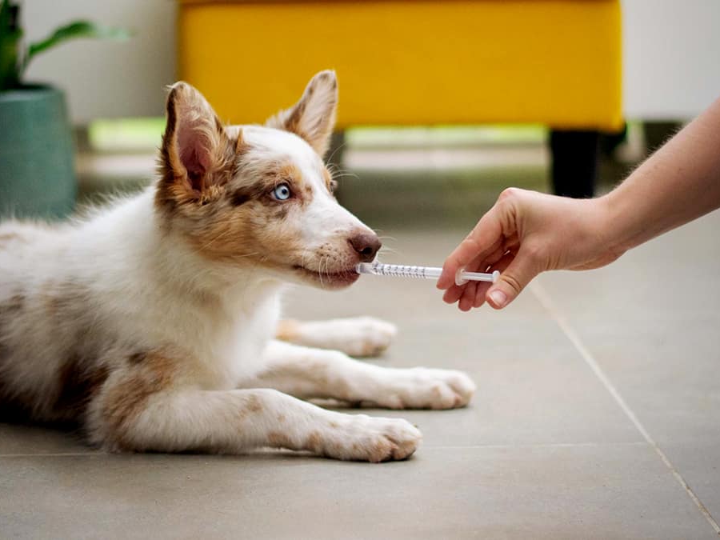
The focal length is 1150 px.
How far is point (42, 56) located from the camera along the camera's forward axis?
4.19 metres

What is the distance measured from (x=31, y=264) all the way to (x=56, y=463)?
507 millimetres

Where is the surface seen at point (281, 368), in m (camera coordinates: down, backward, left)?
(0.21, -2.45, 0.17)

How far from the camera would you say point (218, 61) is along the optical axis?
12.6 feet

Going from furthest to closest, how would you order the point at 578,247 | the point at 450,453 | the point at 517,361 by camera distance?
the point at 517,361 → the point at 450,453 → the point at 578,247

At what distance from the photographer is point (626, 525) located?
186 centimetres

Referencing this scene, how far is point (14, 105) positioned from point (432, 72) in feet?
4.55

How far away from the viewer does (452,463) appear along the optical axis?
6.99ft

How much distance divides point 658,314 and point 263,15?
1.63 m

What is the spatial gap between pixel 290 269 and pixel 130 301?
35 cm

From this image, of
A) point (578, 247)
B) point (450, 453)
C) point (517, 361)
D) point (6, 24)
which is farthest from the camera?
point (6, 24)

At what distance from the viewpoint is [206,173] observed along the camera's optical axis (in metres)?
2.15

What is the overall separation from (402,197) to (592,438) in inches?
99.6

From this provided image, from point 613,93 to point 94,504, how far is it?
8.54ft

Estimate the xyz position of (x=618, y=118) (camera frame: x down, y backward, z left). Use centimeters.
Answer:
(-52, -399, -89)

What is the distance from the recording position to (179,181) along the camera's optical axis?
2.14 metres

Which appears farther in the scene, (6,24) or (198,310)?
(6,24)

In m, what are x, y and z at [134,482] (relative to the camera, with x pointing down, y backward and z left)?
(0.38, -2.03, 0.40)

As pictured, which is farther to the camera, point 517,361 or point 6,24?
point 6,24

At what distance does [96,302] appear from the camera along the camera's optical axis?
7.44ft

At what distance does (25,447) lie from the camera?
2.23m

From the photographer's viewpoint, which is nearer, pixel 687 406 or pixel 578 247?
pixel 578 247

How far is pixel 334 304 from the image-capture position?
3281 millimetres
